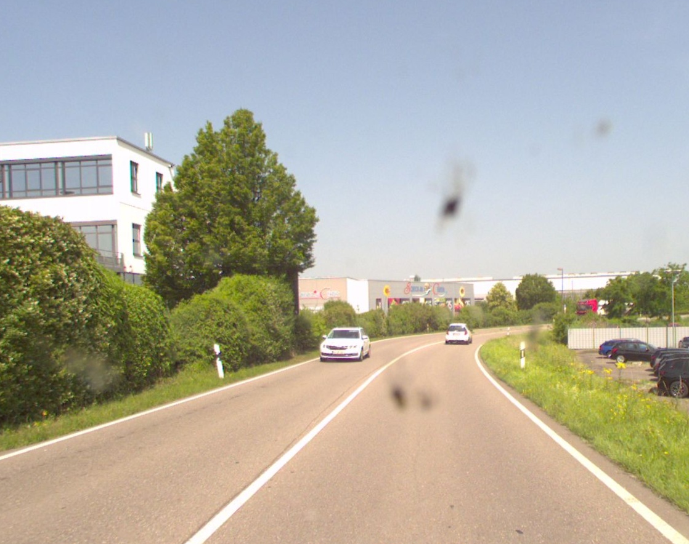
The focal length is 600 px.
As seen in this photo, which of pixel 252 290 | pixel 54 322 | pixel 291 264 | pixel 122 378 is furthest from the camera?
pixel 291 264

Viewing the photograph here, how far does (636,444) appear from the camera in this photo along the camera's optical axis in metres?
6.35

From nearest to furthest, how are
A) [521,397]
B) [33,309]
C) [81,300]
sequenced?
1. [33,309]
2. [81,300]
3. [521,397]

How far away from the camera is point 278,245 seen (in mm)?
25121

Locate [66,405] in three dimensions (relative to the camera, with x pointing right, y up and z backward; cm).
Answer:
(-484, -237, -1106)

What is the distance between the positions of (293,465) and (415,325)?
59.2 metres

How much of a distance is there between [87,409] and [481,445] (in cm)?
746

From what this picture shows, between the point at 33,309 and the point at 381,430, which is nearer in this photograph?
the point at 381,430

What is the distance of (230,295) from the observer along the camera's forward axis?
23.2 meters

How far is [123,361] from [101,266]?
204cm

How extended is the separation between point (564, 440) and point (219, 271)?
66.6 feet

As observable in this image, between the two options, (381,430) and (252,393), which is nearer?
(381,430)

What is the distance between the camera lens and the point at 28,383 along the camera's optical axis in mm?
9736

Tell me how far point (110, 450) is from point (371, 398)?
5.94 m

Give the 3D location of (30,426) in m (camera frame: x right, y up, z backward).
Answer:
(-4.50, -2.25, -9.13)

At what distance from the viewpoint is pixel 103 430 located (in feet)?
31.1

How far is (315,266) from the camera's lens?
27863mm

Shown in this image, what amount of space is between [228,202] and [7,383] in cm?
1834

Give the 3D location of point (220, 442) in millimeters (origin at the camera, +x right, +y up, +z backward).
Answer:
(-1632, -2292, -8158)

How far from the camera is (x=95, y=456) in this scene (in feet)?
24.9

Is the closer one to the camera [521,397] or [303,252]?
[521,397]

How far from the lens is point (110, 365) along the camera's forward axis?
12.8 metres

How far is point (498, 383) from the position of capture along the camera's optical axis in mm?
15251
